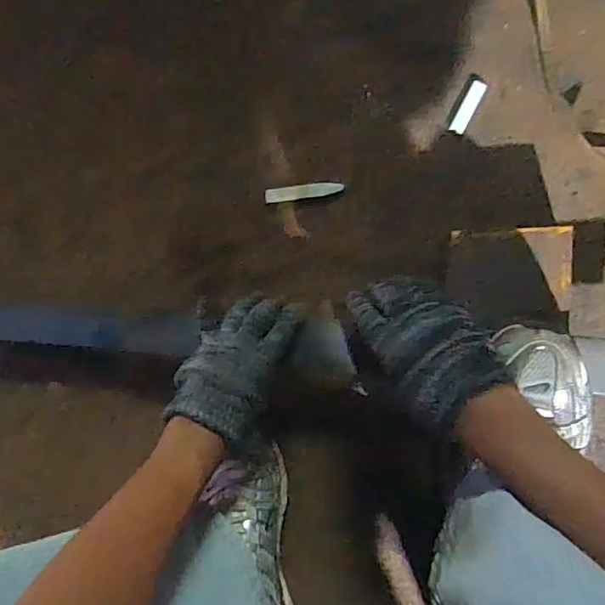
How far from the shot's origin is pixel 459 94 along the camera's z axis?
49.0 centimetres

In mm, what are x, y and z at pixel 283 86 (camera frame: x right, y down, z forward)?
(-18, -204, 512)

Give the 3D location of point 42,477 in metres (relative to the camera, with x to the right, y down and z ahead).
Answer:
(-0.285, 0.191, 0.596)

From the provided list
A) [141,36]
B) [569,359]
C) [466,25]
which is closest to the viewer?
[569,359]

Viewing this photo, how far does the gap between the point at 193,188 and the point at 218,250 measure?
2.67 inches

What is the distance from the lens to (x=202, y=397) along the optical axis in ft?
1.427

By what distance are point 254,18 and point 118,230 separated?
0.246m

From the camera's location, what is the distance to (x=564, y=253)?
455 mm

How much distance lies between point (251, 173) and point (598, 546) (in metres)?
0.409

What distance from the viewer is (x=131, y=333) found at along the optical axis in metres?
0.565

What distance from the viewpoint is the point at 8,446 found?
1.991 feet

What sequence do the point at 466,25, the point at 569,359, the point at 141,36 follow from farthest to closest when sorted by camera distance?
the point at 141,36
the point at 466,25
the point at 569,359

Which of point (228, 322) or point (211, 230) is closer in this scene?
point (228, 322)

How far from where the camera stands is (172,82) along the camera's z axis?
0.531m

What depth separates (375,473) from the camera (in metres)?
0.577

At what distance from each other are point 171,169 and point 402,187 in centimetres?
23.1

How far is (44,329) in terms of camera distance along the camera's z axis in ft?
1.872

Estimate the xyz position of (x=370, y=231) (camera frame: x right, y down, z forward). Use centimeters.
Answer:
(6.6, -6.9, 53.0)

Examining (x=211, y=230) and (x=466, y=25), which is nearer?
(x=466, y=25)

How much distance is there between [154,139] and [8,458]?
15.27 inches

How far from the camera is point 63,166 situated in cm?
56.1

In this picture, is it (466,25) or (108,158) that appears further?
(108,158)
